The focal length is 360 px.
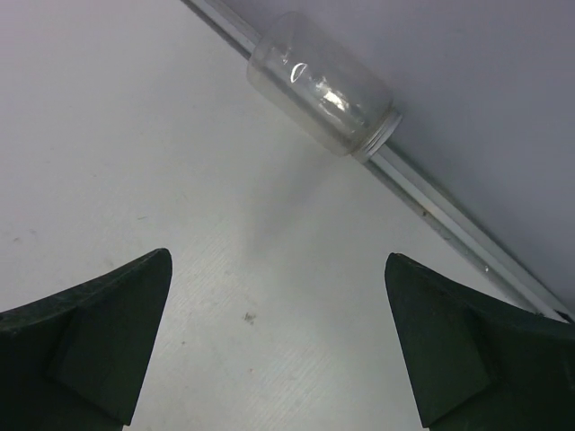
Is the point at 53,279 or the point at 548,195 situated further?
the point at 53,279

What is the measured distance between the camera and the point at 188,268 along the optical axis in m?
0.338

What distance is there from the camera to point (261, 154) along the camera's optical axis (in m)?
0.339

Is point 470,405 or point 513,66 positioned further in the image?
point 513,66

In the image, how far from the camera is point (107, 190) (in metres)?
0.336

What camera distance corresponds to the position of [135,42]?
13.25 inches

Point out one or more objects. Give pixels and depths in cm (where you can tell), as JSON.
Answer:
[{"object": "lone clear bottle", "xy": [319, 85]}, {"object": "dull metal rail", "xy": [449, 215], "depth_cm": 36.0}]

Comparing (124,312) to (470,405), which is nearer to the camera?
(470,405)

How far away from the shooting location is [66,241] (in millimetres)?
335

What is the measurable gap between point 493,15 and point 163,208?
290 mm

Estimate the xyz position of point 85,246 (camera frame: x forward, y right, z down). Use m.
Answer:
(0.335, -0.191, 0.031)

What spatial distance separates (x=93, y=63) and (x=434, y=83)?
0.307m

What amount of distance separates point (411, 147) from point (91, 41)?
0.330m

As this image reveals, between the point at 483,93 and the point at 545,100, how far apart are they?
38mm

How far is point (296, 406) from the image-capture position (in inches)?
13.39

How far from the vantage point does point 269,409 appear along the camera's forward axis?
34.0cm

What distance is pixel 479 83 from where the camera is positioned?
21.8 cm

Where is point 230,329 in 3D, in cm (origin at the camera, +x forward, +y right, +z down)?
(33.8, -5.3, 11.1)
